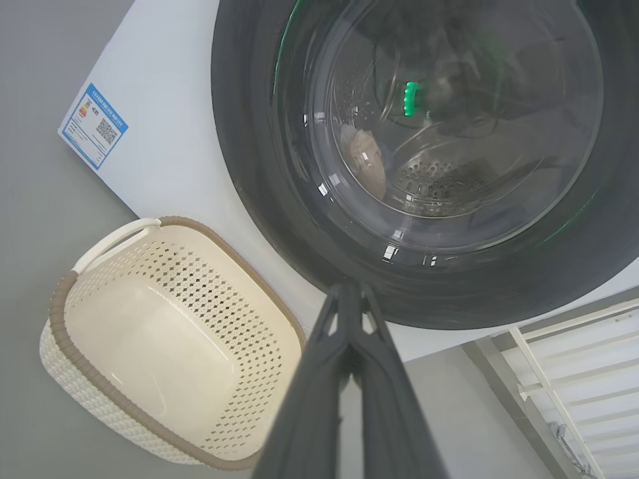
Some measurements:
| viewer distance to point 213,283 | 51 centimetres. |
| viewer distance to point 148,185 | 52 centimetres. |
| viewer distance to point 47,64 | 56 centimetres. |
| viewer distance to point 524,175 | 34 centimetres. |
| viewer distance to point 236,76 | 38 centimetres. |
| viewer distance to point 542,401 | 127 centimetres. |
